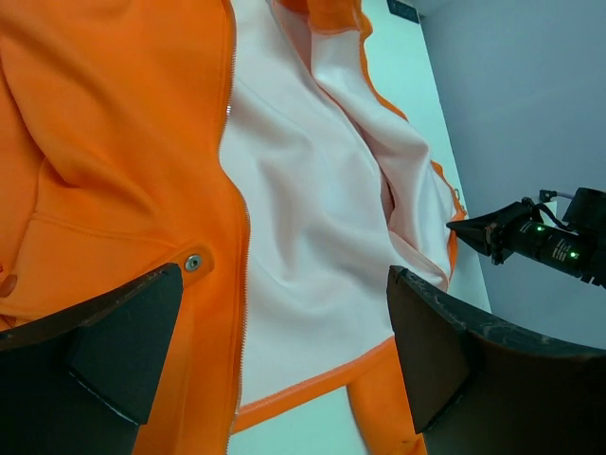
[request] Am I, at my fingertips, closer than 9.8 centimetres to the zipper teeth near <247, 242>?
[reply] no
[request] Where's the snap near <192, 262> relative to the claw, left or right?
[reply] left
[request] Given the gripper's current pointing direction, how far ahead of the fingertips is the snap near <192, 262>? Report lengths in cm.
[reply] 7.4 centimetres
